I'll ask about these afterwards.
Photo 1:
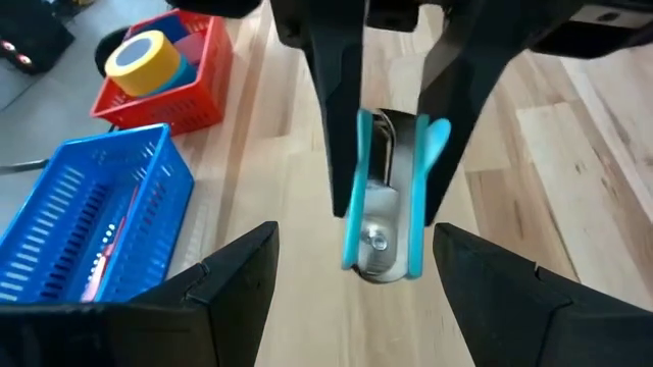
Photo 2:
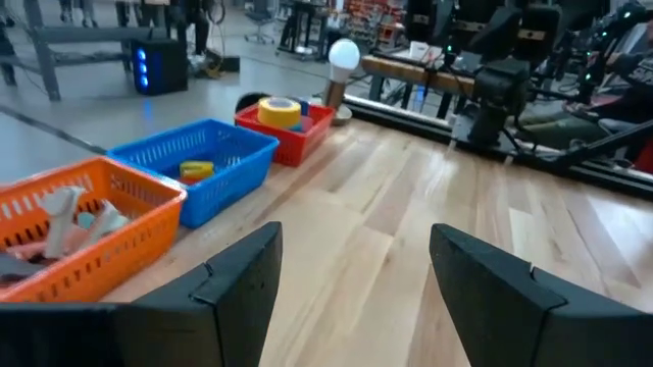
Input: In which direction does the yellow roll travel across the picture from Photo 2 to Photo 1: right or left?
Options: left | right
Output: left
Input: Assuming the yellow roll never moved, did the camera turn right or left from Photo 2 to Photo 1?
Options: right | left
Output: right
